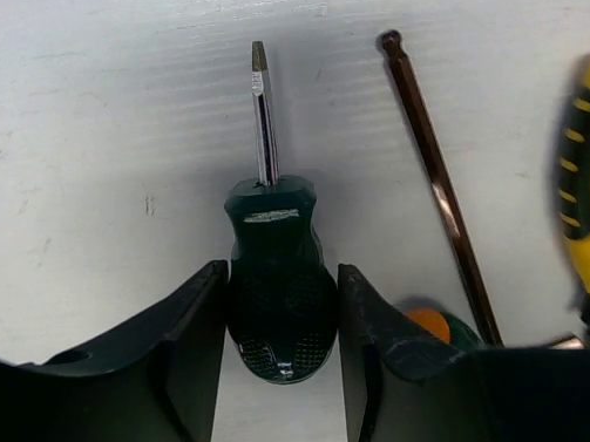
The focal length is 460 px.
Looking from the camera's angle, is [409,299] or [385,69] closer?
[385,69]

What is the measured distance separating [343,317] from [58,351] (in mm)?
124

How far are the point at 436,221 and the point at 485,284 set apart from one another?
0.035 metres

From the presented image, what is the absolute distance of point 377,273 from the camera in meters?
0.168

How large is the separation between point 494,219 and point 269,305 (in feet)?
0.280

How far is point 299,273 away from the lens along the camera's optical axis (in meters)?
0.130

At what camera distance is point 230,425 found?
20.2 cm

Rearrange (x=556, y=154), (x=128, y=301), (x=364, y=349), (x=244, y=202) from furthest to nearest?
1. (x=128, y=301)
2. (x=556, y=154)
3. (x=244, y=202)
4. (x=364, y=349)

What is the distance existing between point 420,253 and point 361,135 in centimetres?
5.0

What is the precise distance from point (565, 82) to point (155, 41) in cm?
12.2

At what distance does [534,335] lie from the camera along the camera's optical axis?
0.602 feet

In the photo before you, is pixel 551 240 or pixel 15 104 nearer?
pixel 15 104

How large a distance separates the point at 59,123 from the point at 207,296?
7.5 cm

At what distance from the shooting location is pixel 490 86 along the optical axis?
0.452ft

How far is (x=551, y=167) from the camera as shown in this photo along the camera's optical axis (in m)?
0.150

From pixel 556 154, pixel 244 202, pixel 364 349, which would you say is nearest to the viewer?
pixel 364 349

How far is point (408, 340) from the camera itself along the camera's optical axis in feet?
0.274

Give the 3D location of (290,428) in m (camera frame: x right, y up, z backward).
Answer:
(-0.002, -0.093, -0.204)

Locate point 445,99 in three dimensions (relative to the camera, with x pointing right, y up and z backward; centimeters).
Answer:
(4.6, 3.7, -13.9)

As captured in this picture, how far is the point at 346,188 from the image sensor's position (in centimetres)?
15.2

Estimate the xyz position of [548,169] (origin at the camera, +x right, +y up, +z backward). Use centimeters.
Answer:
(8.4, 1.7, -15.1)

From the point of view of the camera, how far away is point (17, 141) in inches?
5.59

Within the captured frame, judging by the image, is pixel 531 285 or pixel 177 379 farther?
pixel 531 285
